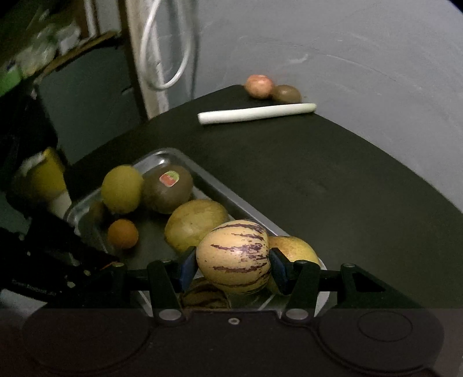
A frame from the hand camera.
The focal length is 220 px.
Would it be wrong to deny that the white tube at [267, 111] is to the left of the small orange fruit at [123, 233], from the camera's perspective?
No
Between saying the small orange fruit at [123, 233] is on the photo's right and saying it is on the photo's left, which is the mistake, the second or the first?
The first
Viewing this photo on a small screen that starts at the top and scrolls down, which of the striped melon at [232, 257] or the white tube comes into view last?
The striped melon
Using a camera frame where z increases straight out from the lens, is the z value of the striped melon smaller than that of the small orange fruit at [123, 233]?
Yes
To get the striped melon sharp after focusing on the small orange fruit at [123, 233], would the focus have to move farther out?
No
